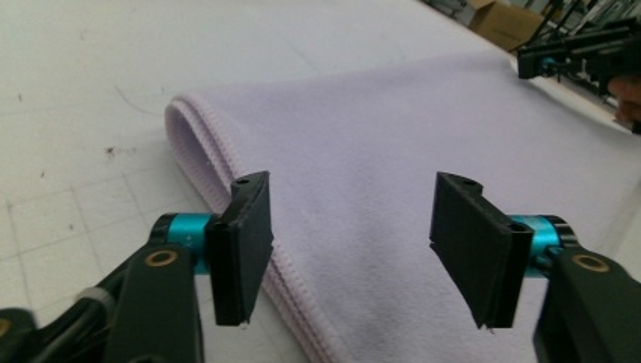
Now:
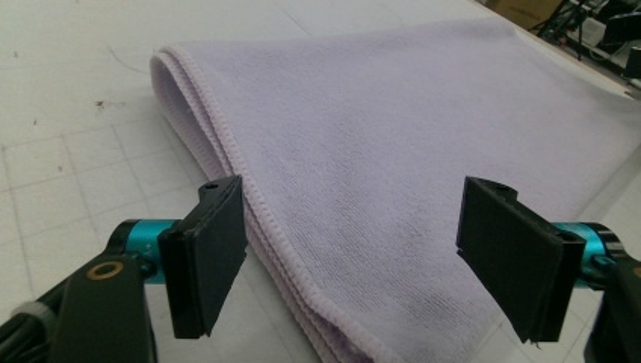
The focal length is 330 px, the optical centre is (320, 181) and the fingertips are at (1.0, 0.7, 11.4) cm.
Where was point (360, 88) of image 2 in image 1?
[374, 128]
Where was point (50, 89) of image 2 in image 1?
[57, 136]
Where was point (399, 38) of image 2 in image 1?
[406, 74]
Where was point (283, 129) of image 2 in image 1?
[302, 178]
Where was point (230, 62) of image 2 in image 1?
[246, 108]
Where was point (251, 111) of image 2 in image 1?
[270, 158]
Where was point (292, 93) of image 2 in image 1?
[309, 136]
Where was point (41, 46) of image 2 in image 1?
[46, 87]
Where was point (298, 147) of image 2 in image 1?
[319, 197]
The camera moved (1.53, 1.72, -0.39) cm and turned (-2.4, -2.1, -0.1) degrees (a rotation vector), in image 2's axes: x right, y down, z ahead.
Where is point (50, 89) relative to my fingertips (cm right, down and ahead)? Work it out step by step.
Same point in image 1: (57, 136)
Lens distortion: small
Corrected for the turn = (57, 136) rotated by (2.4, 2.1, 0.1) degrees = (75, 123)
Parallax in y = 123 - 89 = 34 px
Pixels from centre = 123 - 181 = -58 px
Depth = (focal length × move down - pixels from centre × move ahead) / parallax = (330 × 1.72 - (-58) × (-0.39)) / 34 = (567.6 - 22.62) / 34 = 544.98 / 34 = 16.0 cm
Right of the camera ≈ -13.3 cm
Down from the camera ≈ -4.5 cm
Offset = (right, down, depth) - fingertips = (-13.3, -4.5, 16.0) - (1.0, 0.7, 11.4) = (-14.3, -5.2, 4.6) cm
Between the fingers? no
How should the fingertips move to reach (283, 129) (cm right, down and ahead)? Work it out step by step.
Same point in image 1: (302, 178)
Lens distortion: small
Corrected for the turn = (302, 178) rotated by (2.4, 2.1, 0.1) degrees = (314, 164)
Parallax in y = 164 - 129 = 35 px
Pixels from centre = 164 - 181 = -17 px
Depth = (focal length × move down - pixels from centre × move ahead) / parallax = (330 × 1.72 - (-17) × (-0.39)) / 35 = (567.6 - 6.63) / 35 = 560.97 / 35 = 16.0 cm
Right of the camera = (x - centre x) × depth / focal length = (283 - 320) × 16.0 / 330 = -1.8 cm
Down from the camera = (y - centre y) × depth / focal length = (129 - 181) × 16.0 / 330 = -2.5 cm
Offset = (right, down, depth) - fingertips = (-1.8, -2.5, 16.0) - (1.0, 0.7, 11.4) = (-2.8, -3.2, 4.6) cm
Between the fingers? no
